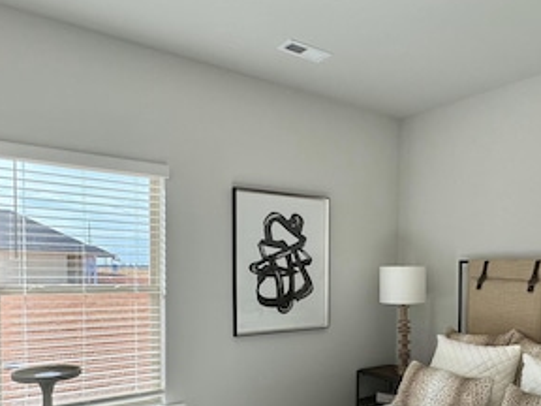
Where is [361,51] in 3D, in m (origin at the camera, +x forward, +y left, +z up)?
(3.25, -0.59, 0.90)

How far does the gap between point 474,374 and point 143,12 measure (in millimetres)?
2752

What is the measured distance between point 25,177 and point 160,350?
4.04ft

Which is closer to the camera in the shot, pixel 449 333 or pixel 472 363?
pixel 472 363

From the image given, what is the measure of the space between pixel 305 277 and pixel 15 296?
6.13 feet

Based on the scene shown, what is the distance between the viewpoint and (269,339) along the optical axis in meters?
3.55

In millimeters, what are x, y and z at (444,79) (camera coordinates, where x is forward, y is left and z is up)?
(3605, -1257, 842)

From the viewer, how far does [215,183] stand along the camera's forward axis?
11.4 ft

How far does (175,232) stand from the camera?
129 inches

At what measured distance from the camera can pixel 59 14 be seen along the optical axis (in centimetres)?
306

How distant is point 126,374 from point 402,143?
2938 mm

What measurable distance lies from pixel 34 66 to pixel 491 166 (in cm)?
298

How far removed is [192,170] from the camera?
339 centimetres

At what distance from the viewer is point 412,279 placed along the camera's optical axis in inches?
143

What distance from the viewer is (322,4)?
2.76 m

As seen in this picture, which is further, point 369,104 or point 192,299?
point 369,104

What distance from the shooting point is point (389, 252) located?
14.1 feet

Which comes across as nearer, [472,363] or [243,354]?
[472,363]

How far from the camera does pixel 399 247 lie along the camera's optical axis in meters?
4.34

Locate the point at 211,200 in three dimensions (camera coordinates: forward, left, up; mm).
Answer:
(3434, 365, -15)

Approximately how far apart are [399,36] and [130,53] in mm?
1594

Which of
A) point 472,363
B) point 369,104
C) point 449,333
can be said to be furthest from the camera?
point 369,104

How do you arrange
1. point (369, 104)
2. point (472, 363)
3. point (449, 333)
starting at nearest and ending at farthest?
point (472, 363), point (449, 333), point (369, 104)
